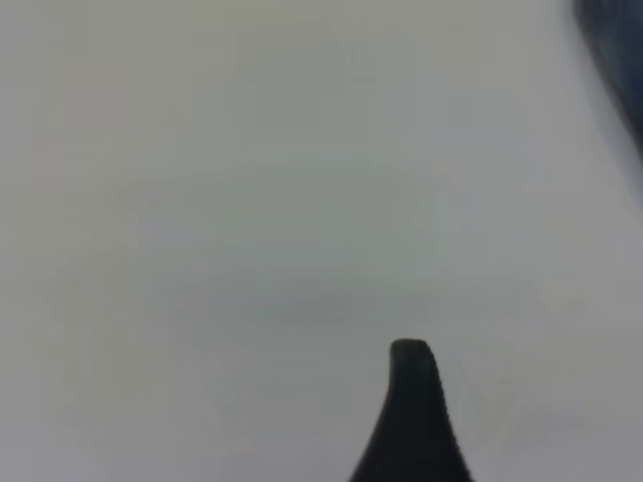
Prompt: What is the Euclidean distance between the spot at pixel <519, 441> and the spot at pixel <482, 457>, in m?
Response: 0.027 m

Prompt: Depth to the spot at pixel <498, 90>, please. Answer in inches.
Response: 21.0 in

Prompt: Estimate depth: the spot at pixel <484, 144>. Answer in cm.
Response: 51.0 cm

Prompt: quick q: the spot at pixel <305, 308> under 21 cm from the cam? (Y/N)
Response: N

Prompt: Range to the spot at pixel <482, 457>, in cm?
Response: 39.9 cm

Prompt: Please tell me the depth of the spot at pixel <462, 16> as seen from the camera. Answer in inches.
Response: 22.6 in

